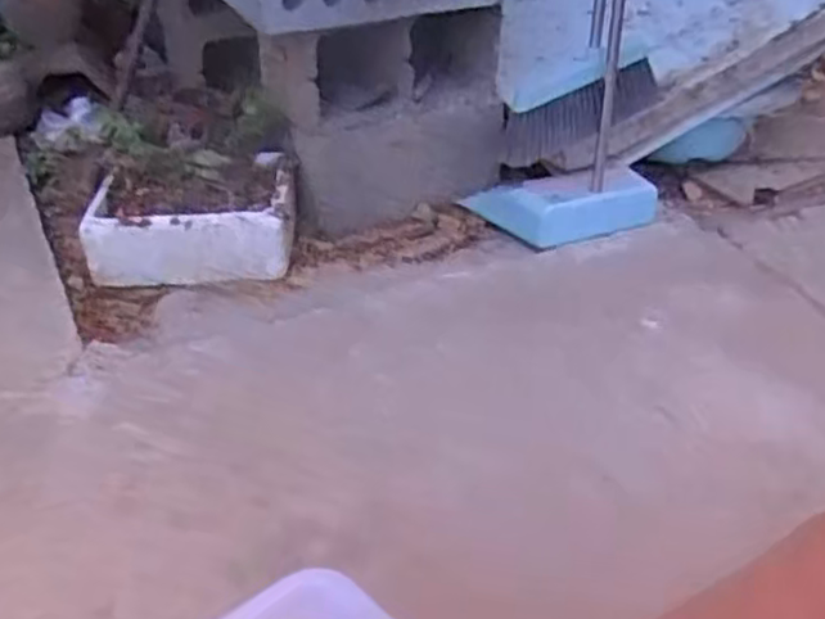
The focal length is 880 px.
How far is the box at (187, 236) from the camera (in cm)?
143.4
